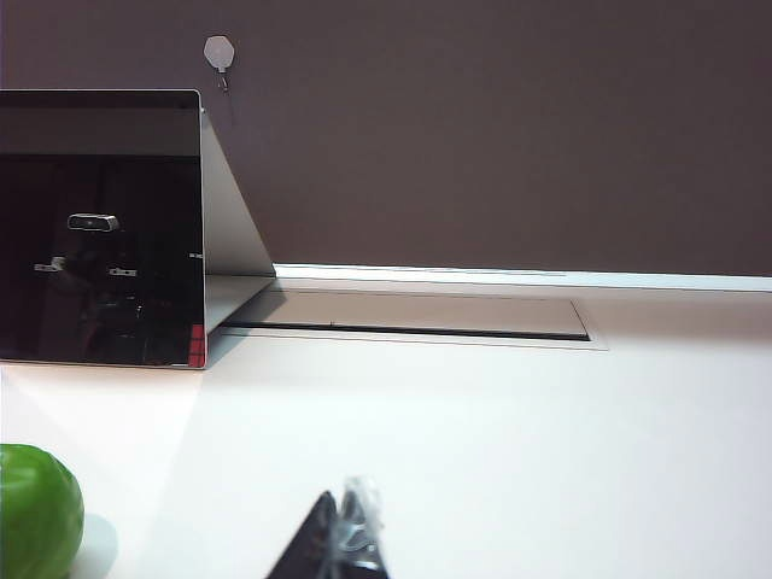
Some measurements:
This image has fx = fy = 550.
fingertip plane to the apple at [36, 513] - 9.3 cm.
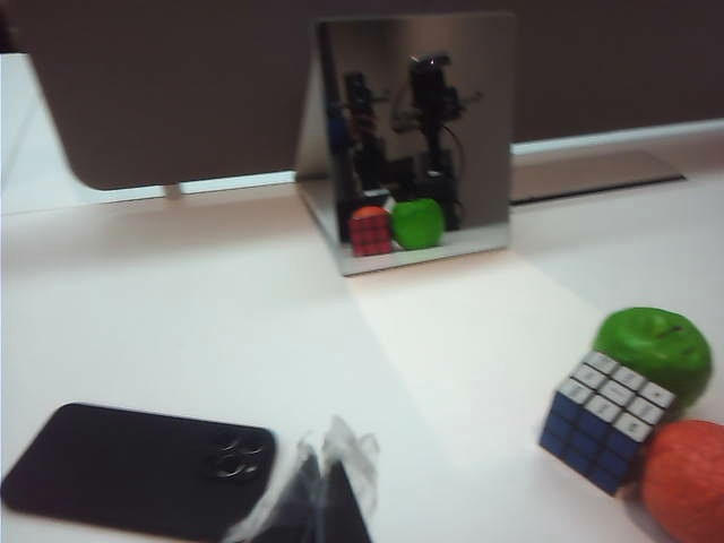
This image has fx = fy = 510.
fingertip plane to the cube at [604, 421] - 17.2 cm.
